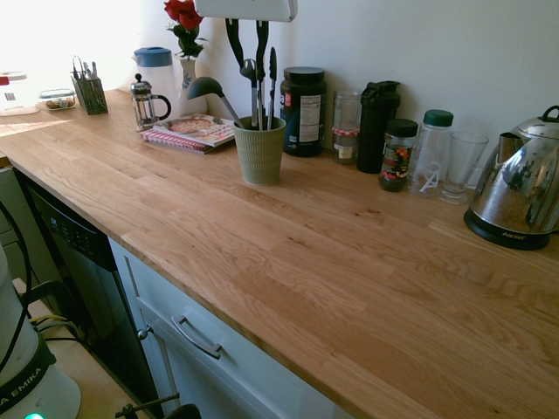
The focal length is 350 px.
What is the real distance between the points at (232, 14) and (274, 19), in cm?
8.3
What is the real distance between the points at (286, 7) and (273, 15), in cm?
2.9
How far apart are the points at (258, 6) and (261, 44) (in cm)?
7.2
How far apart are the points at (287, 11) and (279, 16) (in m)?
0.017
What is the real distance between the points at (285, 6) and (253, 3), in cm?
6.0
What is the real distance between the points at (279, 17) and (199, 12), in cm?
16.3
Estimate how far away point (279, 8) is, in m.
0.636
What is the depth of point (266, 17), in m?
0.651
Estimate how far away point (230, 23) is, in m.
0.683
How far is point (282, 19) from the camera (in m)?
0.648
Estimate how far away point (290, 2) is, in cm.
62.1
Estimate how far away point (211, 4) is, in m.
0.663
